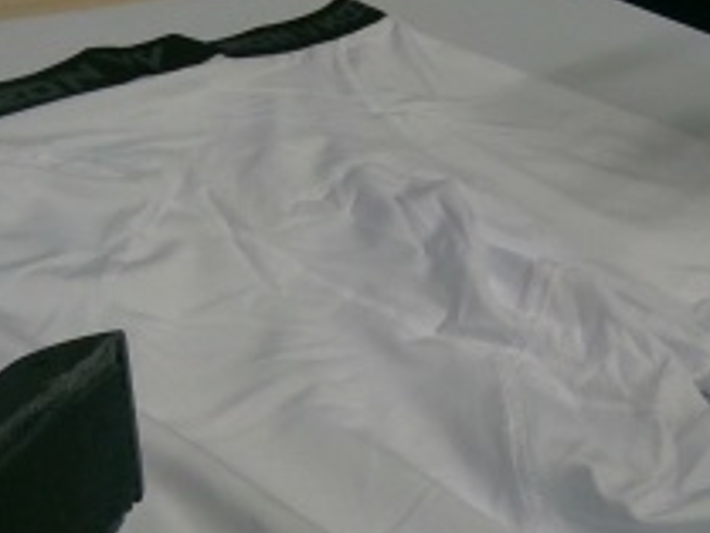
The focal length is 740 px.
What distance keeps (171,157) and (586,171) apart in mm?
189

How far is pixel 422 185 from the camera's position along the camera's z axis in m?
0.309

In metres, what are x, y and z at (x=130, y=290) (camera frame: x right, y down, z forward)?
(-0.070, 0.008, 0.242)

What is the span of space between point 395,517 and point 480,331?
2.92 inches

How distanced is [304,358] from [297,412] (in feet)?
0.072

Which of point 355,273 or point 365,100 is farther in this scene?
point 365,100

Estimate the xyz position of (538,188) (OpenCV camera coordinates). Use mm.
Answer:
(83, -35, 329)

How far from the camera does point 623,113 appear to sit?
0.410 meters

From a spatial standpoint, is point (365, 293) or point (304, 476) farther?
point (365, 293)

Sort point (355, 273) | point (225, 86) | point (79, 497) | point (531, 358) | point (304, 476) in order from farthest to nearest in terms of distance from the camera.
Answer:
point (225, 86) → point (355, 273) → point (531, 358) → point (304, 476) → point (79, 497)

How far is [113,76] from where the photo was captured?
1.163 feet

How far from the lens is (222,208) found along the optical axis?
28.6cm

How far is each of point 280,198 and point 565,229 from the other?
4.66 inches

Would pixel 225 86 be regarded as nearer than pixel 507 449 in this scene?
No

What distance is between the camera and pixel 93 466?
0.078 meters

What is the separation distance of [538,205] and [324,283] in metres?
0.115

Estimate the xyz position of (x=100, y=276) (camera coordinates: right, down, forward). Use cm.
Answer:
(-8.0, 0.4, 24.5)

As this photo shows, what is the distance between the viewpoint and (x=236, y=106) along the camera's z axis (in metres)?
0.353

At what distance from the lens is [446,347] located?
9.10 inches

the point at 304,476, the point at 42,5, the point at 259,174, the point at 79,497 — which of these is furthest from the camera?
the point at 42,5

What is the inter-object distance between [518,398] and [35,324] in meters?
0.142

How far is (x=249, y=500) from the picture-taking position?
174 millimetres

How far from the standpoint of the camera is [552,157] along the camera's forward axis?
0.355m
